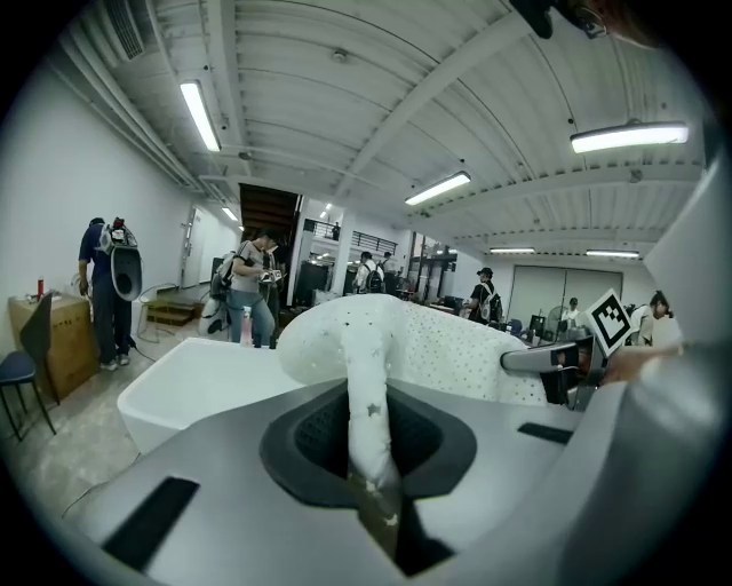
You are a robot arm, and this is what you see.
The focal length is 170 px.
Prompt: Please identify which of the point at 277,183 and the point at 382,197 is nearest the camera.
Response: In this photo, of the point at 277,183 and the point at 382,197, the one closer to the camera is the point at 277,183.

Prompt: closest to cam between the point at 313,196 and the point at 500,158?
Response: Of the two, the point at 313,196 and the point at 500,158, the one nearest the camera is the point at 500,158.

Prompt: Kindly provide the distance between the point at 277,183 and the point at 313,196.
Response: The Euclidean distance from the point at 277,183 to the point at 313,196 measures 0.74 m.

Prompt: Give me the depth of the point at 510,277.
Response: From the lens, the point at 510,277 is about 4.15 m away.

Prompt: Estimate the distance from the camera to the point at 289,309.
Response: The point at 289,309 has a depth from the camera of 3.18 m.

